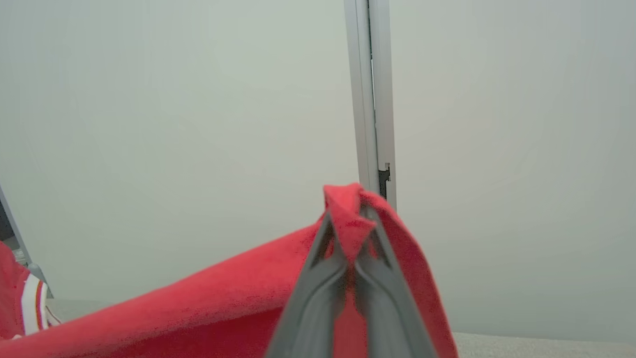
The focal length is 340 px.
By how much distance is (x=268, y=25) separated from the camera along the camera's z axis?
616 millimetres

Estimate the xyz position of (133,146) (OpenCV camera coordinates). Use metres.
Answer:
(-0.402, -0.070, 0.791)

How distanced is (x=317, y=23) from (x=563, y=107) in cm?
41.9

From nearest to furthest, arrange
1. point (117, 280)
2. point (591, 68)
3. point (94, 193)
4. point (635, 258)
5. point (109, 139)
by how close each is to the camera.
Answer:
point (591, 68) < point (635, 258) < point (109, 139) < point (94, 193) < point (117, 280)

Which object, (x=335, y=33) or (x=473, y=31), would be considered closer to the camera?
(x=473, y=31)

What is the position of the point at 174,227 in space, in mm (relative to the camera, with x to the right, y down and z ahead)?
(-330, 112, 820)

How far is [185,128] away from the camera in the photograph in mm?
732

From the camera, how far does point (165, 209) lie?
0.81m

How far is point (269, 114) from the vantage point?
660mm

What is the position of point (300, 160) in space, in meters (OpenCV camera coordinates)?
(-0.032, -0.037, 0.664)

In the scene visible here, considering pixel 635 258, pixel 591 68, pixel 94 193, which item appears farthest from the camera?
pixel 94 193

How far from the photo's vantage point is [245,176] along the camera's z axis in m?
0.72

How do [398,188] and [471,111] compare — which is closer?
[471,111]

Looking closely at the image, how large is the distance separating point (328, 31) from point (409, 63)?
147mm

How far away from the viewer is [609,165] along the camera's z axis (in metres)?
0.49

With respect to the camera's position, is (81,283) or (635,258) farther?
(81,283)

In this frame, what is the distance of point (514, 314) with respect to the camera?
1.994ft

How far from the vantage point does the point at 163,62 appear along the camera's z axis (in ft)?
2.32

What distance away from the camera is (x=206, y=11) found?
648mm

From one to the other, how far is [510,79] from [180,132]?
2.060 feet

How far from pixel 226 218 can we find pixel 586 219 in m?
0.69

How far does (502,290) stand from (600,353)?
0.30 meters

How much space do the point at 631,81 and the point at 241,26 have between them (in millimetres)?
636
